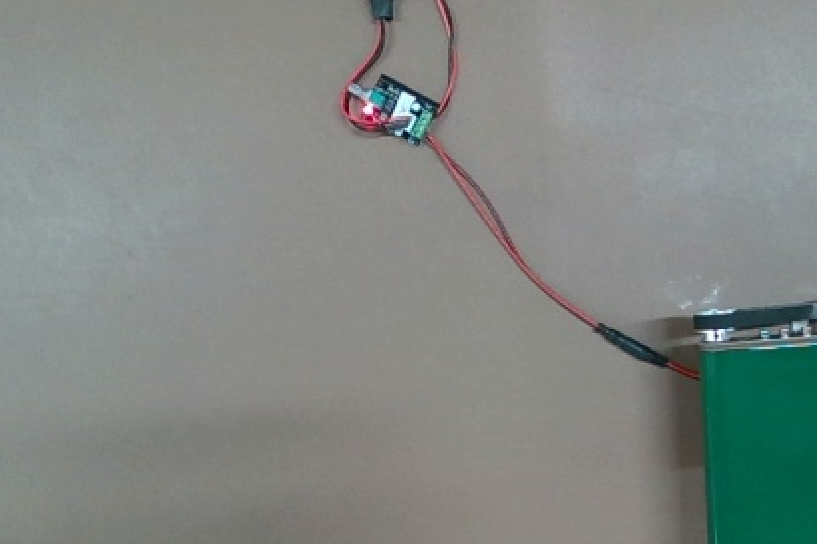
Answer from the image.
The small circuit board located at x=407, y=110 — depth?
559 millimetres.

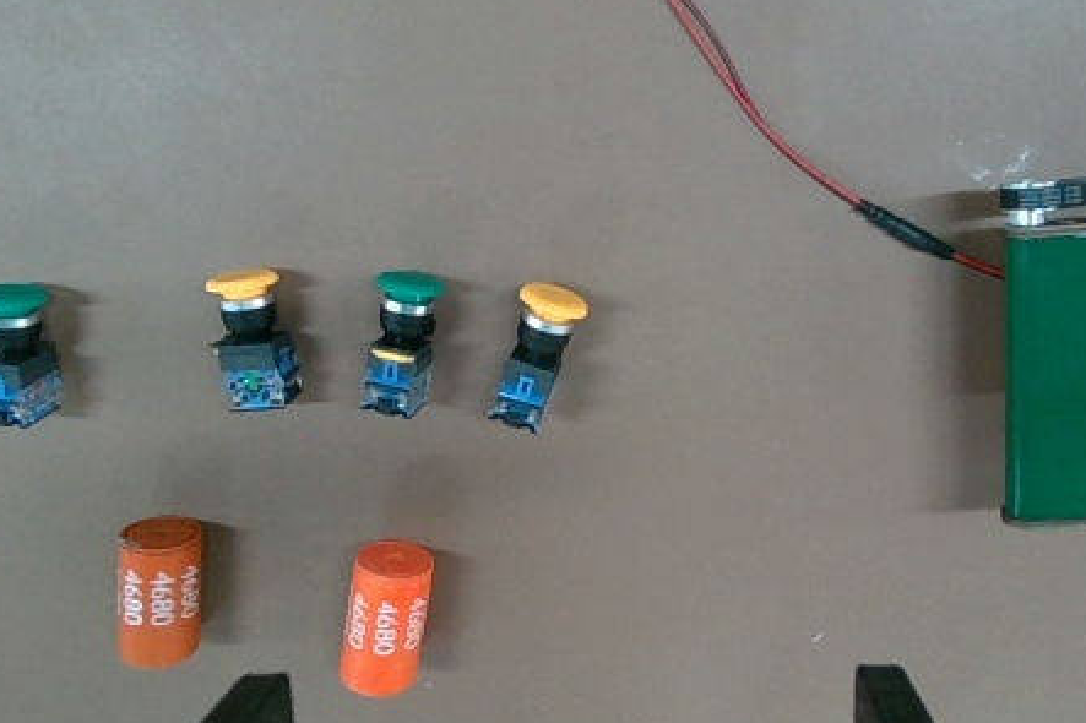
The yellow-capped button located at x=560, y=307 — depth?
515 millimetres.

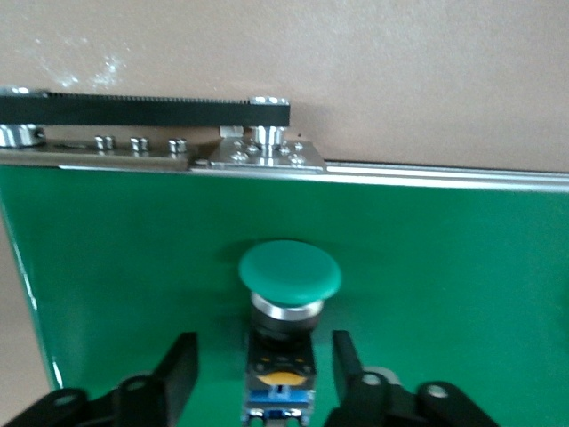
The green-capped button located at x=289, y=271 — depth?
138 millimetres.

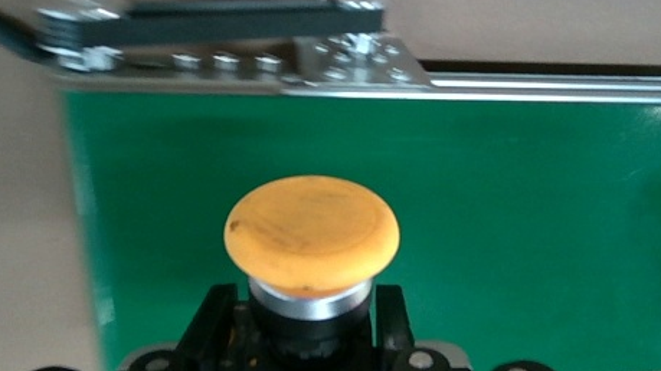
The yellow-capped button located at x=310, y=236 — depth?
120 millimetres.

